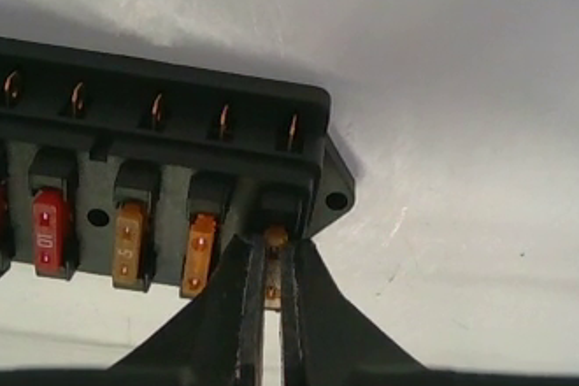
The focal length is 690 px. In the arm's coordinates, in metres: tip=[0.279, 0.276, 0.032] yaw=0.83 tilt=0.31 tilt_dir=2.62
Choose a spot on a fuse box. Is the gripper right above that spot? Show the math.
Fuse box: at (97, 155)
Going straight down, the gripper lands at: (272, 169)
Gap right in the picture ~ -0.034 m
Gap up in the picture ~ 0.021 m
Picture right, in the arm's axes = (cos(yaw), sin(yaw)) = (cos(0.83), sin(0.83)) = (0.675, 0.738)
Picture up, in the arm's axes = (-sin(yaw), cos(yaw)) = (-0.738, 0.675)
Move = gap right * picture right + gap up * picture up = -0.034 * (0.675, 0.738) + 0.021 * (-0.738, 0.675) = (-0.038, -0.011) m
New position = tip + move = (0.279, 0.276) + (-0.038, -0.011) = (0.241, 0.265) m
Length of the move = sqrt((-0.038)**2 + (-0.011)**2) = 0.040 m
Lined up (within 0.02 m)? 0.040 >= 0.02, so no
